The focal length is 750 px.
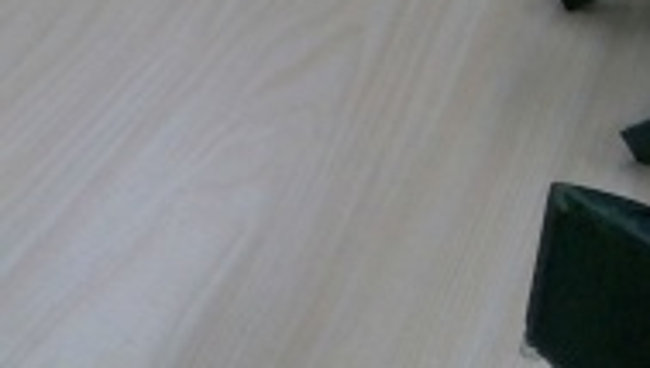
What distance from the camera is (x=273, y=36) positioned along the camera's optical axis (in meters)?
0.341

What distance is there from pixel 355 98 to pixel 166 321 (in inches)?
5.25

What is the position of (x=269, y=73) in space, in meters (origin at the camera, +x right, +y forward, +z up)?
(-0.025, 0.325, 0.048)

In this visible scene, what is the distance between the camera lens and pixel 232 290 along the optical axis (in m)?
0.259

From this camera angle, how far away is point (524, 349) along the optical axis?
0.270 metres

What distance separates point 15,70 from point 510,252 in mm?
211

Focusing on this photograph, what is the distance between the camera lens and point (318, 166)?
300 mm

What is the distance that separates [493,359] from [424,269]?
3.8cm

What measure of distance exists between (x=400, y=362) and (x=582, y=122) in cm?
14.9

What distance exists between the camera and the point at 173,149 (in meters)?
0.290

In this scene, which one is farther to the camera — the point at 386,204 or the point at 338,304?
the point at 386,204

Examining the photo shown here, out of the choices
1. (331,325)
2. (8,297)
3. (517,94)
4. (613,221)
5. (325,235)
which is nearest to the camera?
(613,221)

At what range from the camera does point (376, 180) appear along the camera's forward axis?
303 millimetres

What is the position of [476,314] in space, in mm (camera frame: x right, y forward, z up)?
(51, 276, -46)

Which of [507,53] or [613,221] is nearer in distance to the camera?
[613,221]

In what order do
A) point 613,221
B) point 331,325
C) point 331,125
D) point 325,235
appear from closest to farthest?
1. point 613,221
2. point 331,325
3. point 325,235
4. point 331,125

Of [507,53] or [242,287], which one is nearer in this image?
[242,287]

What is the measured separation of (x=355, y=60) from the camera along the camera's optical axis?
13.48 inches

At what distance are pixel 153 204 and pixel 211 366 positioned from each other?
6.7 centimetres

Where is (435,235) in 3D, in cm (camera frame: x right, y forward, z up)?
(3.9, 29.3, -1.9)

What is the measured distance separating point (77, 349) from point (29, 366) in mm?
16

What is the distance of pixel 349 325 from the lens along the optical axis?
26.2cm

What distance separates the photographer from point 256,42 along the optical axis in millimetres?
335
